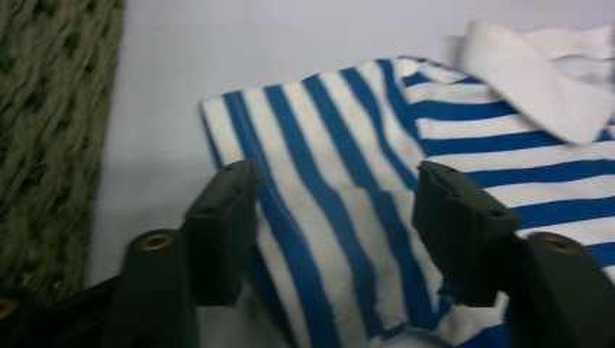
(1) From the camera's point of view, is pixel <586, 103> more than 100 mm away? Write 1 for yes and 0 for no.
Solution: 1
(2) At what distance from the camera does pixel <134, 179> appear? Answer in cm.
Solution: 11.9
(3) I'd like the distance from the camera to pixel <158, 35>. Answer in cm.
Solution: 15.9
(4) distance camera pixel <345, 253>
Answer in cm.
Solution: 10.2
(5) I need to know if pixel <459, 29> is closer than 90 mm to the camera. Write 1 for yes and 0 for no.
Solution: 0
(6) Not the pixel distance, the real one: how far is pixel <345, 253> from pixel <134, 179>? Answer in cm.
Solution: 8.3
